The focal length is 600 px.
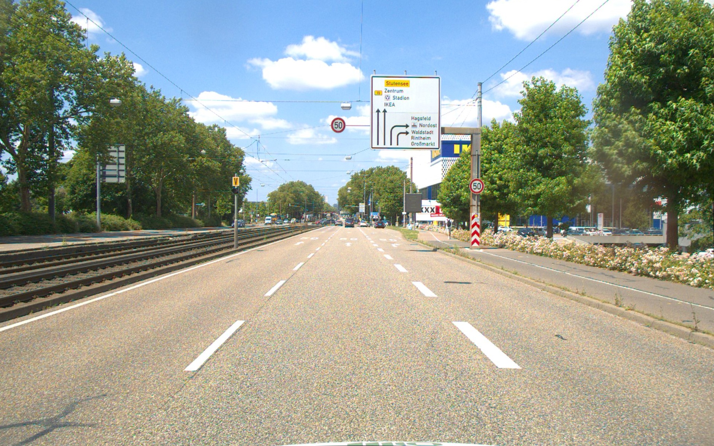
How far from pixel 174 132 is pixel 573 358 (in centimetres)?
6881

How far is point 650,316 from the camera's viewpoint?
9750mm

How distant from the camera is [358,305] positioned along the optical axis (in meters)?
10.9

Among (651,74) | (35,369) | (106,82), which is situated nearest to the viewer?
(35,369)

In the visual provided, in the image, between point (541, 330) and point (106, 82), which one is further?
point (106, 82)

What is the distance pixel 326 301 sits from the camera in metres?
11.5

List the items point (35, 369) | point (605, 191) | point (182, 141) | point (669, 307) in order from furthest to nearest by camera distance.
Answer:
point (182, 141) > point (605, 191) > point (669, 307) > point (35, 369)

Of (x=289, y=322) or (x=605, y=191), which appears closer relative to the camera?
(x=289, y=322)

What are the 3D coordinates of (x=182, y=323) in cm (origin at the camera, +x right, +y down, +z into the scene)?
(-271, 148, 899)

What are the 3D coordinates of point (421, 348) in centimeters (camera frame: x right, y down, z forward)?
(72, 153, 744)

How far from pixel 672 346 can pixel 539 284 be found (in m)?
7.06

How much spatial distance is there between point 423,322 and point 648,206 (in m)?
11.6

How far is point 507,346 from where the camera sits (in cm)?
769

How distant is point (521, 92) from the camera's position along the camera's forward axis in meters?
28.7

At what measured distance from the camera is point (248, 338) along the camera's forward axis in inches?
307

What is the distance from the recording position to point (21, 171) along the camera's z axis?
43742 mm

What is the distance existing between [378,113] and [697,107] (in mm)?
16179

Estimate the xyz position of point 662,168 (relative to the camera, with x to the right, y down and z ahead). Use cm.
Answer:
(809, -130, 1619)

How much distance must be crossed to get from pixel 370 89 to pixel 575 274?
50.9 ft

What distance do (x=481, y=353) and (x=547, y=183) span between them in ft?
70.8

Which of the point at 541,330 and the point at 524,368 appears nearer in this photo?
the point at 524,368

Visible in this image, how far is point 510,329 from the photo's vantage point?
8831 millimetres

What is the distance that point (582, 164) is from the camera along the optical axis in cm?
2757
